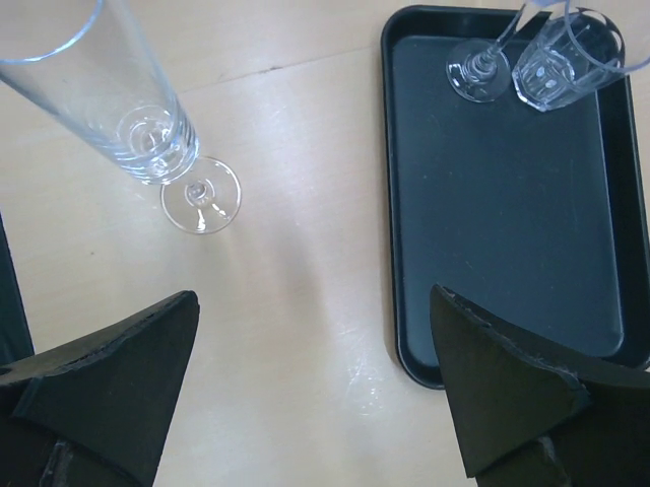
Taking depth into account, pixel column 381, row 425 and pixel column 597, row 78 are 33.6 cm apart.
The range from the camera to pixel column 300, row 315 is 34.6 cm.
Pixel column 146, row 272 sits 33.8 cm from the camera.
From where the picture was taken, pixel column 597, row 78 is about 31.8 cm away.
Along the camera's viewing axis, pixel column 408, row 303 is 35.6 cm out.
Between pixel column 628, row 333 and pixel column 544, row 435, the lens is nearest to pixel column 544, row 435.
